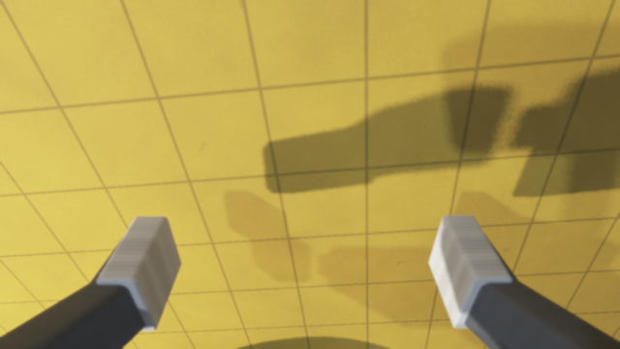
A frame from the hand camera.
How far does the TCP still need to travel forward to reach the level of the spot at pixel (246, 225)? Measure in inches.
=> 1.2
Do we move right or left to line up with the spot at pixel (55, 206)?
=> left
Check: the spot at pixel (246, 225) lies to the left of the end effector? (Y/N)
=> Y
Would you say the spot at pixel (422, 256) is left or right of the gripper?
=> right
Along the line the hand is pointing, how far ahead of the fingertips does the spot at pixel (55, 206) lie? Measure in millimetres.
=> 32
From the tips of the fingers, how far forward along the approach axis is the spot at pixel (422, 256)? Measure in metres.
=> 0.029
